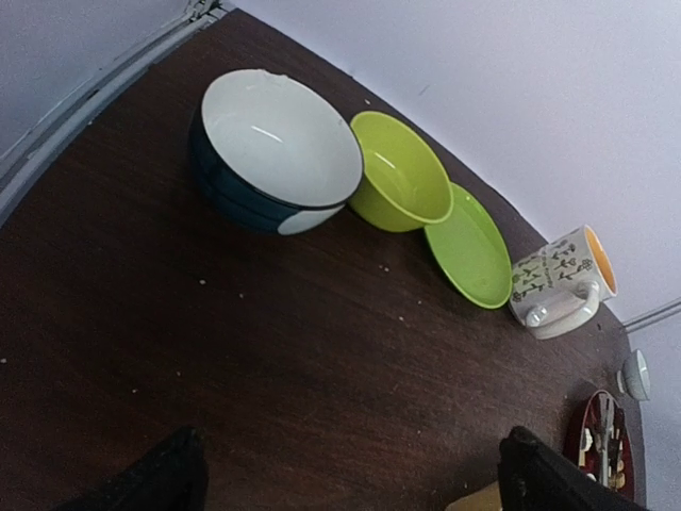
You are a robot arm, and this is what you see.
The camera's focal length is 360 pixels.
<question>Straight-line distance, pixel (272, 66) to pixel (431, 412), in m? Round it.</question>
<answer>0.36</answer>
<question>Tell me the distance from the viewpoint to pixel (561, 106). [m] Round it.</question>
<answer>0.41</answer>
<question>Report the point-to-point distance between pixel (115, 179) and pixel (561, 106). [m] Round it.</question>
<answer>0.53</answer>
<question>Give me the depth of pixel (115, 179). [m] Round it.</question>
<answer>0.19</answer>
